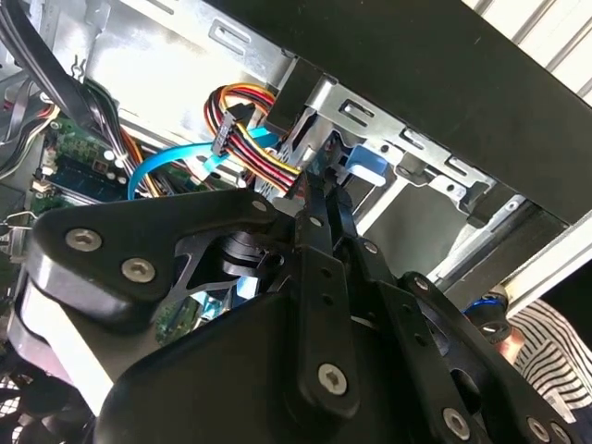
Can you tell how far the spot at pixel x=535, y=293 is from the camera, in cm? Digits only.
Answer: 43.8
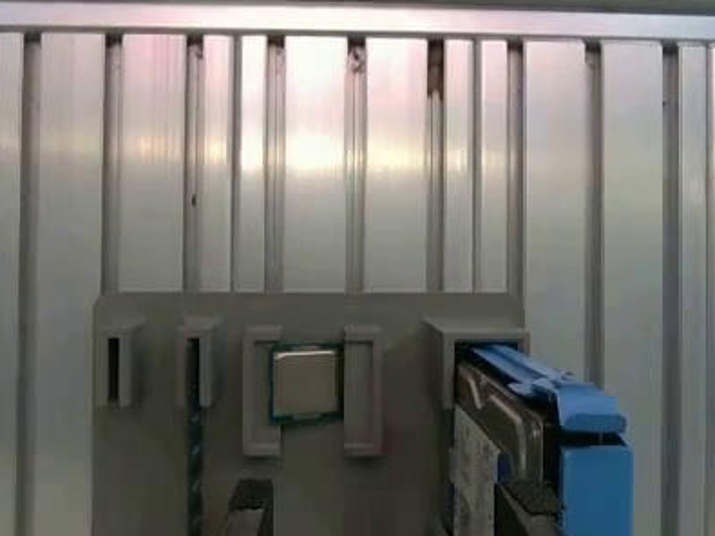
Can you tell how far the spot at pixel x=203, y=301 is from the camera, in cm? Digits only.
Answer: 34.3
